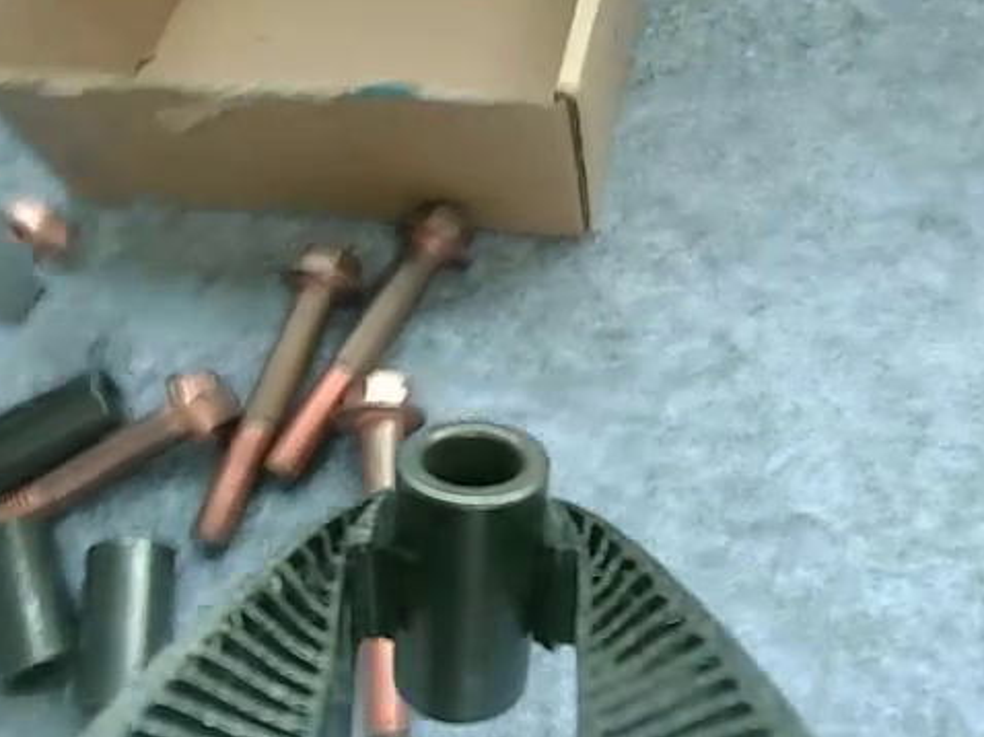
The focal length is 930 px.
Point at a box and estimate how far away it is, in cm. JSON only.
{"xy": [350, 31], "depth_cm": 27.8}
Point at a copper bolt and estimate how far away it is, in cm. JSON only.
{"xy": [202, 404], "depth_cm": 20.5}
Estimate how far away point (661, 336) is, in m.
0.214
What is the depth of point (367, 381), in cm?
20.1
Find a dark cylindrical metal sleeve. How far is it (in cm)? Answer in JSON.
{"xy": [29, 439], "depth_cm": 20.7}
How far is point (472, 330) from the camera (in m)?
0.222
